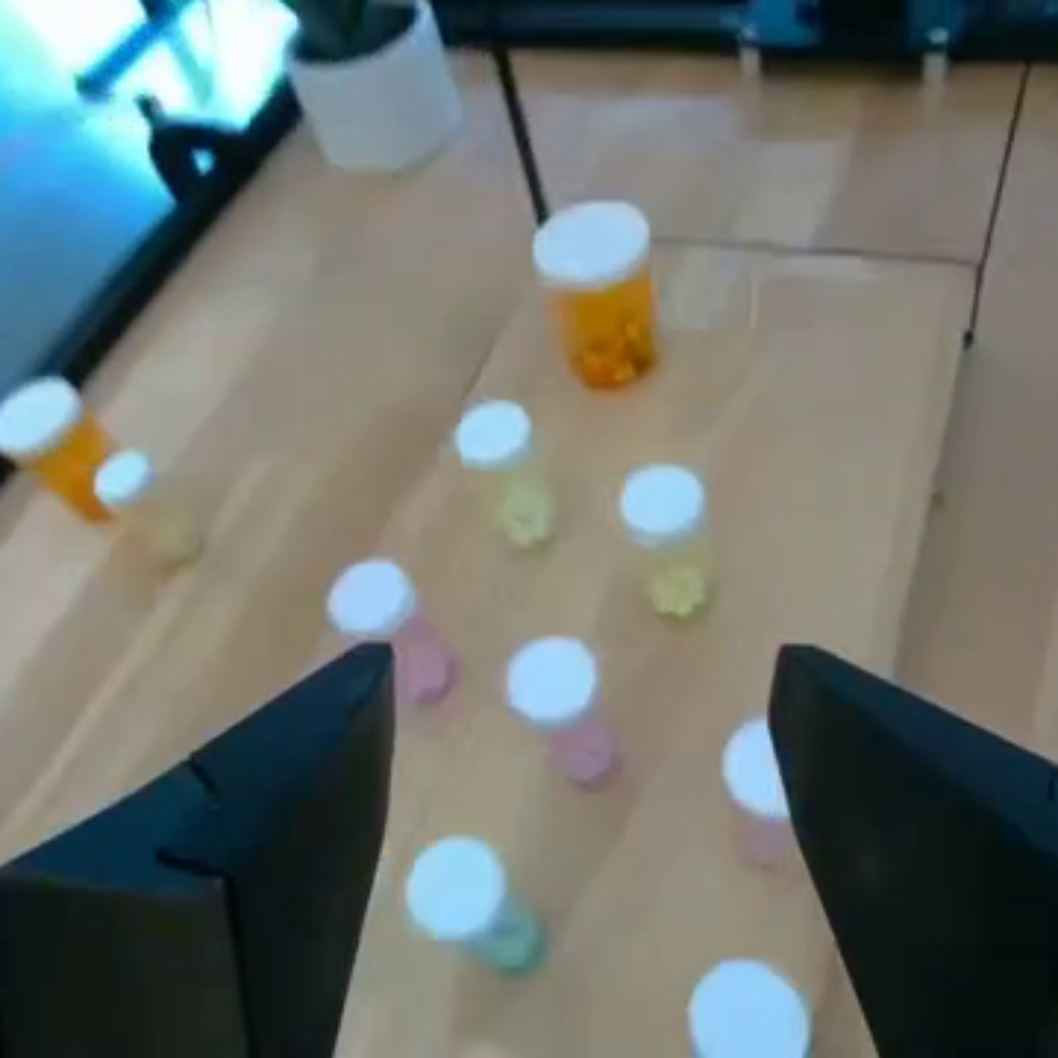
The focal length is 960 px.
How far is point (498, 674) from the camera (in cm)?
34.9
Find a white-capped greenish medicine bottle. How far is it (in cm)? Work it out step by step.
Pixel: (468, 912)
Edges: (446, 942), (506, 882)
Size in pixels = sqrt((506 - 446)**2 + (942 - 882)**2) = 85 px
Actual size ~ 2.1 cm
Distance = focal length * actual size / size in pixels = 960 * 2.1 / 85 = 23.7 cm
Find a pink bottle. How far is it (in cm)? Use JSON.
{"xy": [371, 598], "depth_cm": 30.5}
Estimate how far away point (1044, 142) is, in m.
0.496
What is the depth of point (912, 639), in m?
0.364
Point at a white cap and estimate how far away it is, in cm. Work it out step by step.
Pixel: (592, 236)
Edges: (533, 245), (648, 245)
Size in pixels = 648 - 533 = 115 px
Actual size ~ 4.5 cm
Distance = focal length * actual size / size in pixels = 960 * 4.5 / 115 = 37.6 cm
